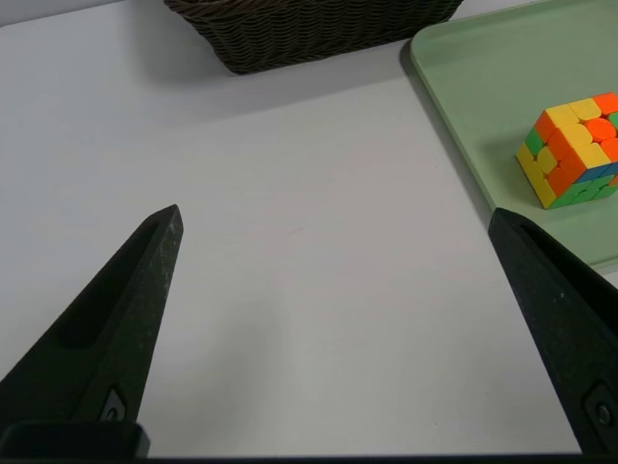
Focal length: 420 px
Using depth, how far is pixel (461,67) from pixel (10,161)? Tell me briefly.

Going straight from pixel (461,67) to pixel (10,161) covers 42.5 cm.

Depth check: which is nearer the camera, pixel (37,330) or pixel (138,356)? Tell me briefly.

Of pixel (37,330) and pixel (138,356), the one in front from the camera's view is pixel (138,356).

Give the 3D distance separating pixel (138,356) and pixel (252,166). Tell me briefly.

distance from pixel (138,356) to pixel (252,166) is roughly 27.9 cm

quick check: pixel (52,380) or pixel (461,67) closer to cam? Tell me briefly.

Depth-wise, of pixel (52,380) and pixel (461,67), the nearer is pixel (52,380).

